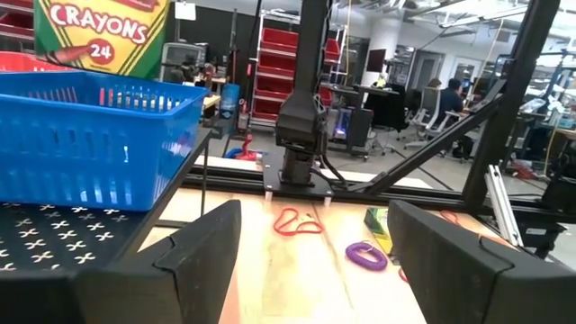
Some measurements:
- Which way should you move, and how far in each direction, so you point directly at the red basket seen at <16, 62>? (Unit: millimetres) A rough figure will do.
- 307 mm to the left / 52 mm up
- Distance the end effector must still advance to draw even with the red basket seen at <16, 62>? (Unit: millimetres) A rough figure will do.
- 233 mm
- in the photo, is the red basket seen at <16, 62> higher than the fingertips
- yes
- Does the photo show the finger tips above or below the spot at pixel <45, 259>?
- above
